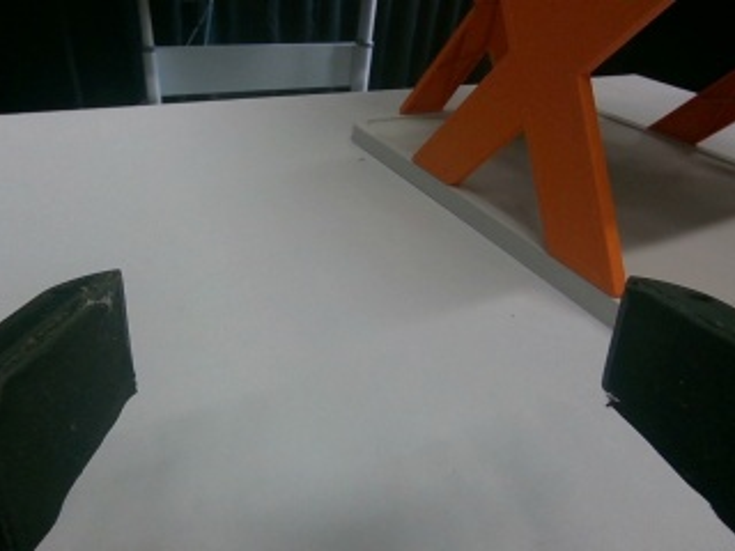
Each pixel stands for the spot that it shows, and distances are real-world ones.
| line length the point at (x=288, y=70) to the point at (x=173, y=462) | 1.360 metres |
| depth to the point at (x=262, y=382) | 0.167 metres |
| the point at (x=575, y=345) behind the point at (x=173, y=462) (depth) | 0.066 metres |
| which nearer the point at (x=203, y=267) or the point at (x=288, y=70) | the point at (x=203, y=267) |
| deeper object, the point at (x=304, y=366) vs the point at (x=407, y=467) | the point at (x=304, y=366) |
